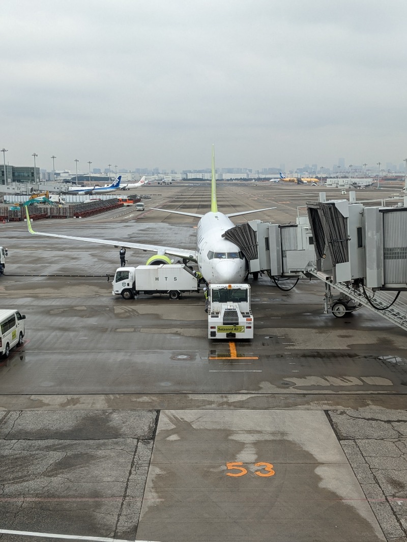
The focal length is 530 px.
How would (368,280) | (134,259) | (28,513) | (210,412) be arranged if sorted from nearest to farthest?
(28,513)
(210,412)
(368,280)
(134,259)

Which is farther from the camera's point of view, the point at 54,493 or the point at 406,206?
the point at 406,206

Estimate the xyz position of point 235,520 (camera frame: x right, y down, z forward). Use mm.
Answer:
(770, 6054, 12758)

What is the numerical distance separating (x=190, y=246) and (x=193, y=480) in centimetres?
5103

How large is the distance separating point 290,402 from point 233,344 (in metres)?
7.83

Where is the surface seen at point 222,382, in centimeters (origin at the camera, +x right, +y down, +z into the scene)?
(78, 464, 2200)

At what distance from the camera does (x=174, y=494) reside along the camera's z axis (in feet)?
45.5

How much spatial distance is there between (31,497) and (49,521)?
4.37ft

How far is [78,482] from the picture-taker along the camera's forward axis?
14.4 meters

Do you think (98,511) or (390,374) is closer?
(98,511)

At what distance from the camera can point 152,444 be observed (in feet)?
54.5

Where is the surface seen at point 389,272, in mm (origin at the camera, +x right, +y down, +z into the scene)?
(7967, 54, 22516)

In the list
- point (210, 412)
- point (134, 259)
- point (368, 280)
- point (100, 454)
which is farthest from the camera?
point (134, 259)

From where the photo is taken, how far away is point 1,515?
42.5 ft

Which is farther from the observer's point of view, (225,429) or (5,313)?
(5,313)

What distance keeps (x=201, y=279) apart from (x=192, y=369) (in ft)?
54.9

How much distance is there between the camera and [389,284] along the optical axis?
2261 centimetres

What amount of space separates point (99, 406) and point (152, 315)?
557 inches

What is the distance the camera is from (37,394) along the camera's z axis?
2083cm

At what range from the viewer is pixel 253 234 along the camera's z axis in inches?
1341

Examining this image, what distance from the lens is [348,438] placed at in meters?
17.0

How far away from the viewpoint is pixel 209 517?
1289cm

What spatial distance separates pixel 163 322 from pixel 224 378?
10.2 m
